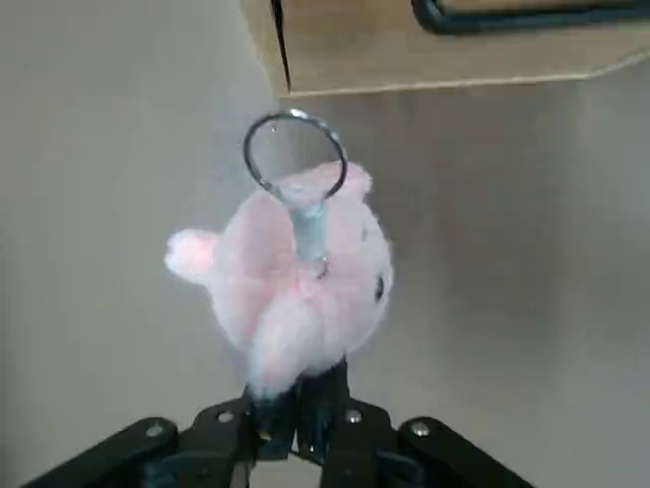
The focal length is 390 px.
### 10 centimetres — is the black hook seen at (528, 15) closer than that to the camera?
No.

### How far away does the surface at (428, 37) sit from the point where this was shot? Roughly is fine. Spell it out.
Twenty-six centimetres.

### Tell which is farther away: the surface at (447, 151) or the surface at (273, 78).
The surface at (447, 151).

